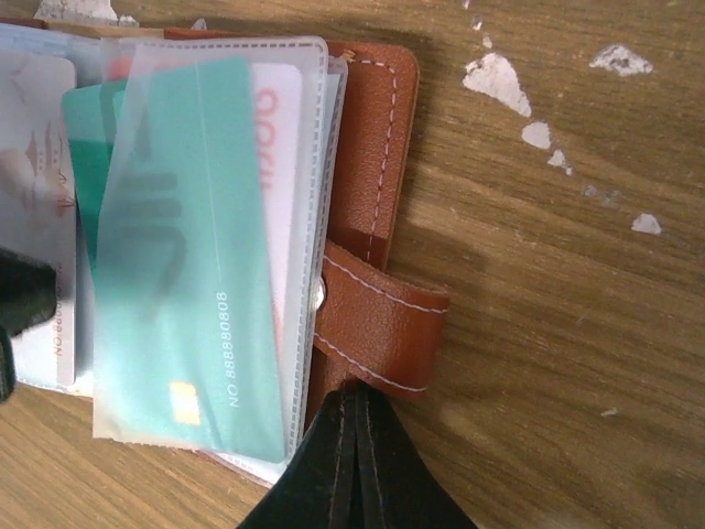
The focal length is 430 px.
Operator: If the white credit card @ (38, 198) had been mistakenly moved to exactly where the teal credit card @ (184, 368) is, which way would it need to go back in the image, right or left?
Robot: left
Operator: Sweeping across the image from its right edge, which of the white credit card @ (38, 198) or the teal credit card @ (184, 368) would the gripper draw level with first?
Robot: the teal credit card
Operator: If y increases upward from the bottom of the image, is the y of the white credit card @ (38, 198) minus the y of the teal credit card @ (184, 368) positive or negative?
Robot: positive
